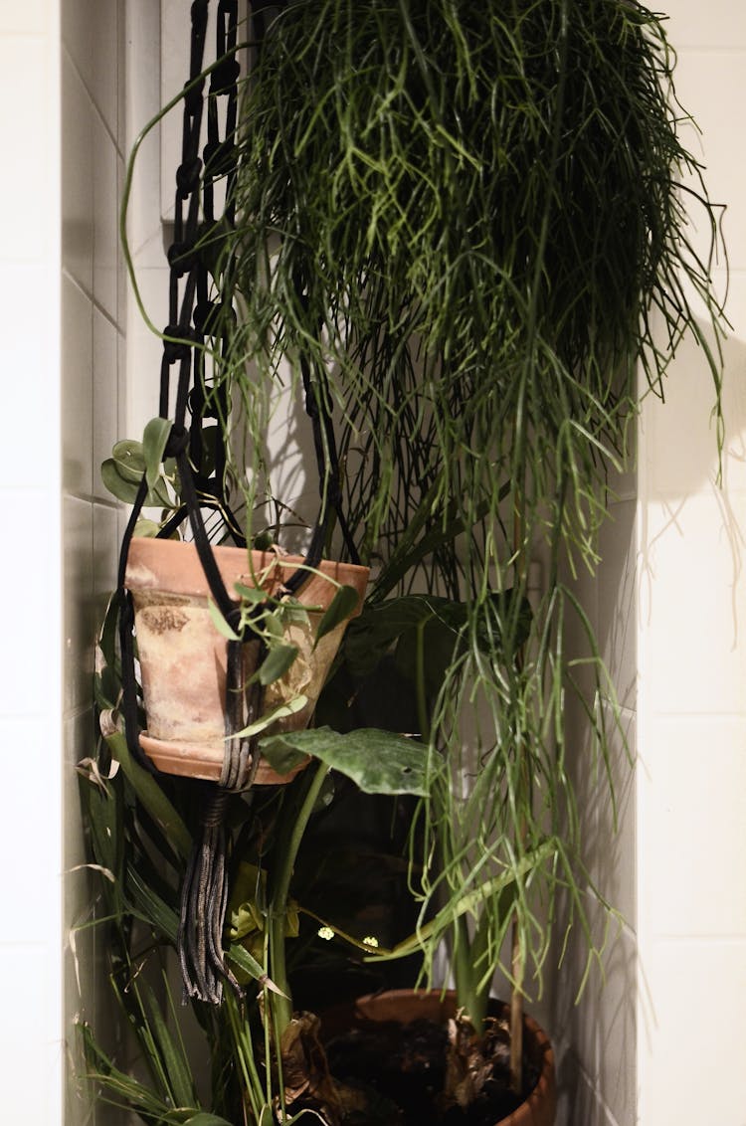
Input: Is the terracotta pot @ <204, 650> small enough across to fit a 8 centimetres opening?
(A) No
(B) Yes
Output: A
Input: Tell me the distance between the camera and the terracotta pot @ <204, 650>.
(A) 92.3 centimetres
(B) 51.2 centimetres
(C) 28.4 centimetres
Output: A
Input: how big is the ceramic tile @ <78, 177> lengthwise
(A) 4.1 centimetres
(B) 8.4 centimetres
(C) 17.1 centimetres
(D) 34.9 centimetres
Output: C
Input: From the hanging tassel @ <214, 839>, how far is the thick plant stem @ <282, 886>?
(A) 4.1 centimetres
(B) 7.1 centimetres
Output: B
